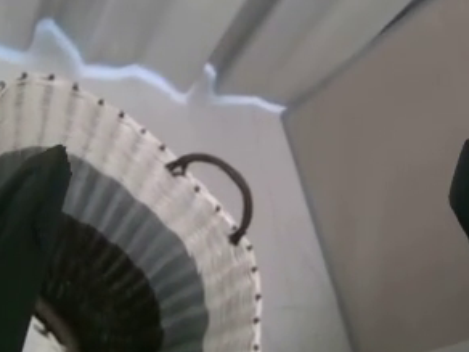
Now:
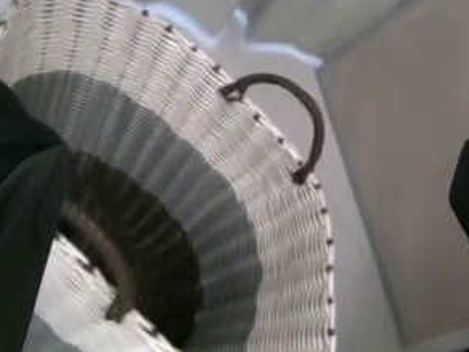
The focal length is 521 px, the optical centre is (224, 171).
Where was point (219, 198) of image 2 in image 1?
[173, 252]
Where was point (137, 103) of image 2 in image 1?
[100, 172]
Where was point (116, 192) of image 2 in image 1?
[87, 243]
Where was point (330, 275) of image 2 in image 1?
[257, 326]
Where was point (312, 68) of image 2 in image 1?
[277, 114]
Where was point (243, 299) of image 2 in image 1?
[193, 342]
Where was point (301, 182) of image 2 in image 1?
[236, 243]
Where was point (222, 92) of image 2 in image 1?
[168, 167]
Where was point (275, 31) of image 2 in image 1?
[242, 84]
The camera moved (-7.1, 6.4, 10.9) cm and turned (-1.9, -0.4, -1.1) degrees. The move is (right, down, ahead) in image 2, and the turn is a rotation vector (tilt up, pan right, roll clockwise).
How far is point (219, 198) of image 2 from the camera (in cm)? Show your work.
In image 1: (173, 252)
Lens distortion: small
Corrected for the turn = (173, 252) rotated by (1.9, 0.4, 1.1) degrees = (176, 233)
Disparity in x = 176 - 219 = -43 px
Pixels from centre = 176 - 224 = -48 px
Depth = (focal length × move right - pixels from centre × move ahead) / disparity = (521 × (-7.1) - (-48) × 10.9) / (-43) = (-3699.1 - (-523.2)) / (-43) = -3175.9 / (-43) = 73.9 cm
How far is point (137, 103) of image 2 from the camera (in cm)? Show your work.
In image 1: (100, 172)
Lens distortion: small
Corrected for the turn = (100, 172) rotated by (1.9, 0.4, 1.1) degrees = (104, 152)
Disparity in y = 152 - 103 = 49 px
Pixels from centre = 152 - 171 = -19 px
Depth = (focal length × move down - pixels from centre × move ahead) / disparity = (521 × 6.4 - (-19) × 10.9) / 49 = (3334.4 - (-207.1)) / 49 = 3541.5 / 49 = 72.3 cm
